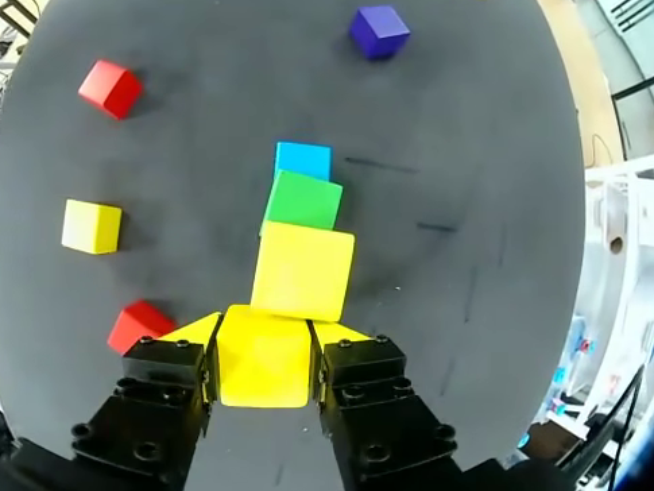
Give the depth of pixel (445, 371) relative to the camera. Roughly is fine. Tell me briefly. From the lens, pixel (445, 371) is about 0.21 meters away.
Estimate depth: the held yellow cube at (263, 362). Roughly is fine. Use a full sentence. The image puts the held yellow cube at (263, 362) at a depth of 0.08 meters.
distance camera pixel (86, 232)
Roughly is fine. Tell me briefly. The depth of pixel (86, 232) is 0.12 meters.
How far does pixel (104, 364) sit from the held yellow cube at (263, 362)? Roughly is fine. Use a full sentence. In the real scene, the held yellow cube at (263, 362) and pixel (104, 364) are separated by 0.17 meters, point to point.
How long would a straight line from pixel (445, 371) to pixel (119, 162) be? Roughly is fine. Tell me briefly. The distance from pixel (445, 371) to pixel (119, 162) is 0.30 meters.
Straight-line distance, pixel (169, 293) to pixel (259, 203)? Roughly is fine. Tell me briefly. The estimated distance from pixel (259, 203) to pixel (169, 293) is 0.08 meters.
